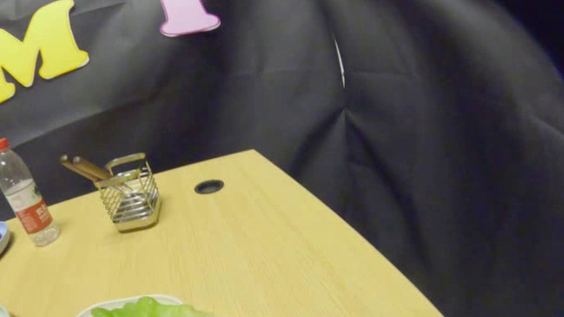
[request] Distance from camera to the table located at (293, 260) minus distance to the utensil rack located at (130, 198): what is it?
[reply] -7.7 centimetres
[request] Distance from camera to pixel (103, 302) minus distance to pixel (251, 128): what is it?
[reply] -62.1 centimetres
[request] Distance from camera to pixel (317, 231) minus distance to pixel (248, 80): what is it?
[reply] -44.0 centimetres
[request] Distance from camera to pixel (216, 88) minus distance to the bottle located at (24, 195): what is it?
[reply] 45.6 centimetres
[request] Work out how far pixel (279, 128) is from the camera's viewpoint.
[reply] 83.8 centimetres
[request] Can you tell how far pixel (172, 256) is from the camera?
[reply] 29.2 centimetres
